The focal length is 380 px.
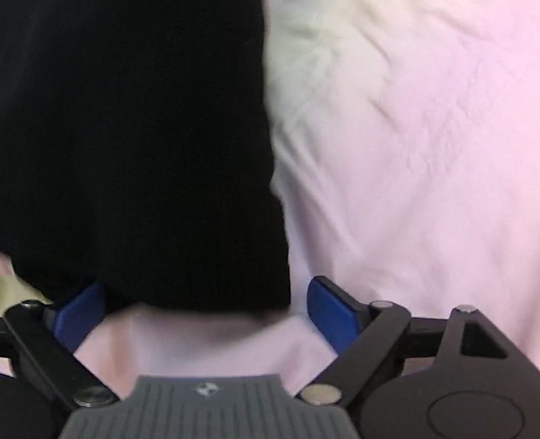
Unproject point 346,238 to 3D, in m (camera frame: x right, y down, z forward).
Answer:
(0.034, 0.008, 0.172)

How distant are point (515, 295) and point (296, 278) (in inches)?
3.76

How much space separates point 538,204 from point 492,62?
0.087 meters

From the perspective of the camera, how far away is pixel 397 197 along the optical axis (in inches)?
6.78

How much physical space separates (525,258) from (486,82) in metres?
0.096

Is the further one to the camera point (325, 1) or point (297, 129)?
point (325, 1)

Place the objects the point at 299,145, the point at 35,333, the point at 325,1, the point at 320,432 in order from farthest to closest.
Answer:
1. the point at 325,1
2. the point at 299,145
3. the point at 35,333
4. the point at 320,432

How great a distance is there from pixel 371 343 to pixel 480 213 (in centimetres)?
10.6

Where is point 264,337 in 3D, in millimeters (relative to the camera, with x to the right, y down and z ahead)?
(-1, 45, 145)

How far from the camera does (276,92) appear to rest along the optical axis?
0.682 feet

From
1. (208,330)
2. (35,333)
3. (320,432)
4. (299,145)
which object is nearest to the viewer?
(320,432)

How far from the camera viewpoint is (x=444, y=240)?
0.156m

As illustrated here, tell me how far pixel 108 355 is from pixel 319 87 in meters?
0.180

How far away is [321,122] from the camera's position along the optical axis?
19.5 centimetres

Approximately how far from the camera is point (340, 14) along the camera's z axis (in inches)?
8.75

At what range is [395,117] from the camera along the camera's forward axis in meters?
0.189

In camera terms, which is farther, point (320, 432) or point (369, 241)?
point (369, 241)

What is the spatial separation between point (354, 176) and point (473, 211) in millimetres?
60

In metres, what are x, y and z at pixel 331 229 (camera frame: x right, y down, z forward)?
(0.028, 0.005, 0.175)

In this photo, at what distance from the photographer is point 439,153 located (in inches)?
6.80

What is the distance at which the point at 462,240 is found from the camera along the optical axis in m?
0.152

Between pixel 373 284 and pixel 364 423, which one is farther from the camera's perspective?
pixel 373 284

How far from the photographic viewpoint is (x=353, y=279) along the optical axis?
0.163 metres
